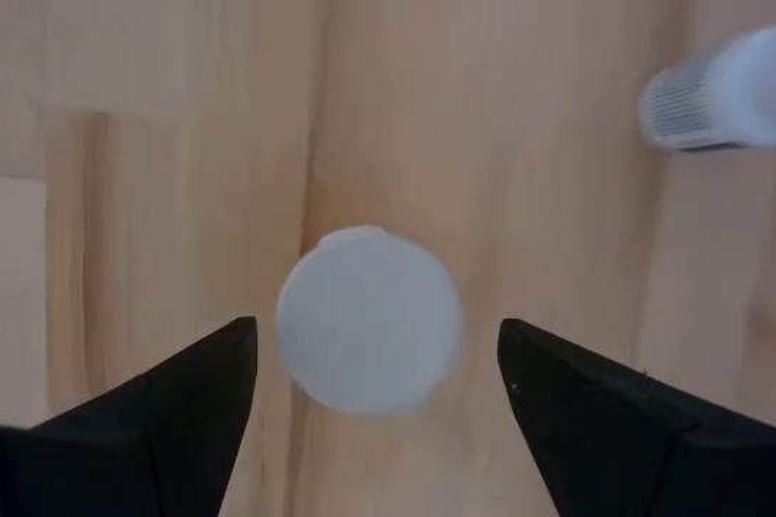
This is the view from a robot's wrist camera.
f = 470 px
Prompt: In pixel coordinates, is x of the white cap at (368, 325) minus x of the small white bottle at (720, 101) positive or negative?
Response: negative

Prompt: If the white cap at (368, 325) and the small white bottle at (720, 101) were packed into a tray keeping their left-to-right order from the photo, which end would the white cap at (368, 325) go in, left or right?
Response: left

